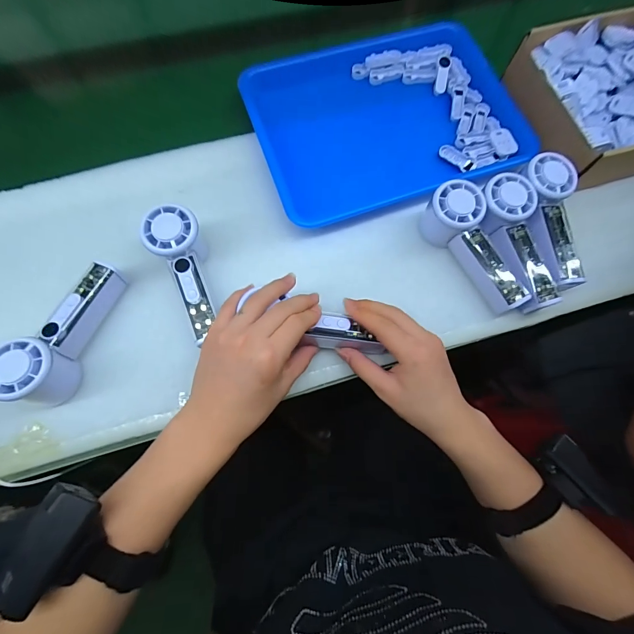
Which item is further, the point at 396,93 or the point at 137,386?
the point at 396,93

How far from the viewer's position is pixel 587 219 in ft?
1.518

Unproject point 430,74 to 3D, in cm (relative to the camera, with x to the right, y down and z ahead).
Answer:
(16.1, -34.4, 48.3)

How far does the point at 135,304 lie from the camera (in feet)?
1.264

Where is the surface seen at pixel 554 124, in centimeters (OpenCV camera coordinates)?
(29.4, -23.9, 42.3)

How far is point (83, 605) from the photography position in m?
0.243

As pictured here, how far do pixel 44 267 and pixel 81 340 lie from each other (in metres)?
0.244

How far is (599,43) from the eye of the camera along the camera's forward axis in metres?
0.460

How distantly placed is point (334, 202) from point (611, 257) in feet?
1.215

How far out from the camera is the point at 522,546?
32.4 centimetres

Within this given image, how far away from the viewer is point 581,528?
0.305 m

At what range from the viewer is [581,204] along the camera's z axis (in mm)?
467

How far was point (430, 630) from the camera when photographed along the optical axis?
230 millimetres

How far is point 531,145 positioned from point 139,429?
57.9 centimetres

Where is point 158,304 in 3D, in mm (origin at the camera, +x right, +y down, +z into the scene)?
(-184, -15, 396)

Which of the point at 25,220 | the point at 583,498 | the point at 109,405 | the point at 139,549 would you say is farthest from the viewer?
the point at 25,220

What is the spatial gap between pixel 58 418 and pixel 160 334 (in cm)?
12.8

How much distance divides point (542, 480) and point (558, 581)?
0.082 metres

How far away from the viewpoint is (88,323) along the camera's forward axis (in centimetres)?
35.4

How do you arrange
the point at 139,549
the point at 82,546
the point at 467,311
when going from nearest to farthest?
the point at 82,546 < the point at 139,549 < the point at 467,311

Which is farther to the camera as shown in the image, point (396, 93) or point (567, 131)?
point (396, 93)

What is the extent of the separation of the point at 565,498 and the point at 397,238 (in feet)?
1.012
